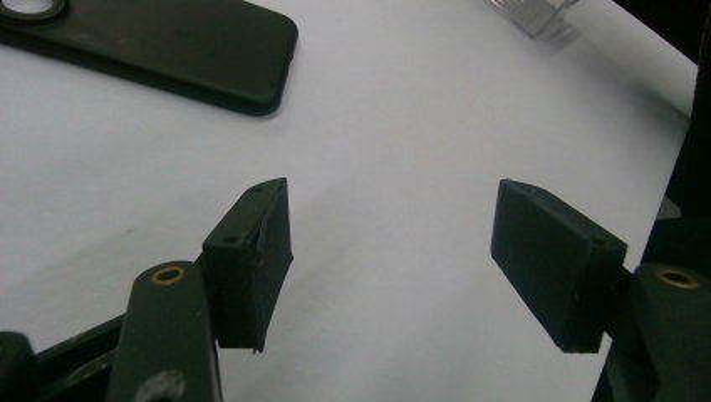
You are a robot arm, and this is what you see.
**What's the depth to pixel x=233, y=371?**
5.1 inches

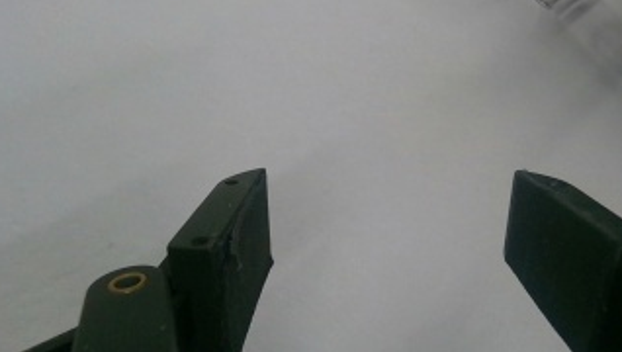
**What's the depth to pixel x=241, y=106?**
7.6 inches

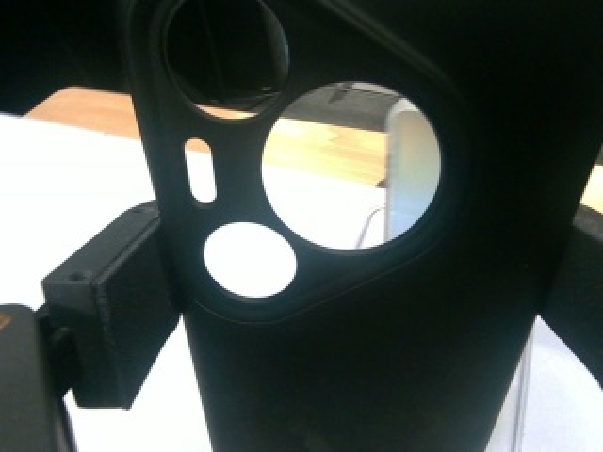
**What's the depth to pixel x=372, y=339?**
3.5 inches

